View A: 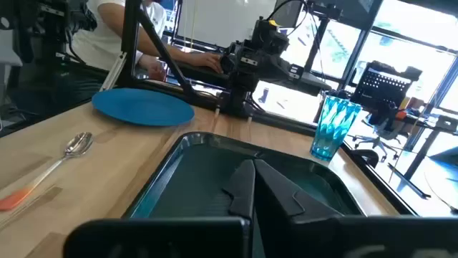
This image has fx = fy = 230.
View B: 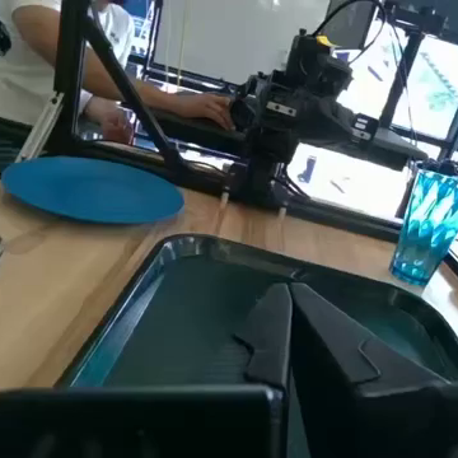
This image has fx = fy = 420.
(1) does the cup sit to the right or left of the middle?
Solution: Right.
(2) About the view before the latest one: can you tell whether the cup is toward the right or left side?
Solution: Right.
